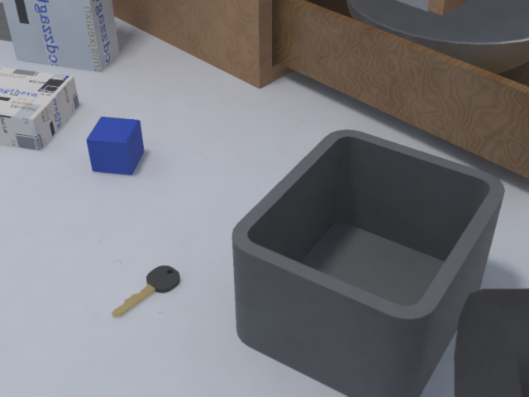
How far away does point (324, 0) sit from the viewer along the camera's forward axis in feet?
2.384

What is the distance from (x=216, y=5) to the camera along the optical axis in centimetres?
61.6

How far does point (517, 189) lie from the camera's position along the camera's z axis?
515mm

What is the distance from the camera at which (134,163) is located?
0.531m

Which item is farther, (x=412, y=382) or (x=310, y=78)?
(x=310, y=78)

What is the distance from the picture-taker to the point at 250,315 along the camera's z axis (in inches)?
15.27

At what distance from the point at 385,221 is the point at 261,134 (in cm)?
15.0

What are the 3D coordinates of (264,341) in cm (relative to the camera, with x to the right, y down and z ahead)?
(0.0, 7.8, 39.4)

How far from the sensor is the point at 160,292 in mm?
438

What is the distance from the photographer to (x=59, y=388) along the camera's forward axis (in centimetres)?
38.5

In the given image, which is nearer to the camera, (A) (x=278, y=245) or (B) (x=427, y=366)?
(B) (x=427, y=366)

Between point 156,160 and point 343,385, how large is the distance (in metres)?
0.244

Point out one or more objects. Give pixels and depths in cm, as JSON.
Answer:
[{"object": "cube", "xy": [116, 145], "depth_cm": 51.5}]

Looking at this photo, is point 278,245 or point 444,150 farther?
point 444,150

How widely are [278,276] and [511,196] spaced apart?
0.229 metres

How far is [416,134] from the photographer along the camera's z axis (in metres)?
0.570

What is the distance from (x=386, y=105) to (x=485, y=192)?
0.570 ft

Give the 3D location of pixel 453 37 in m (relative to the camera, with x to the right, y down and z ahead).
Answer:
(0.170, -0.145, 0.652)
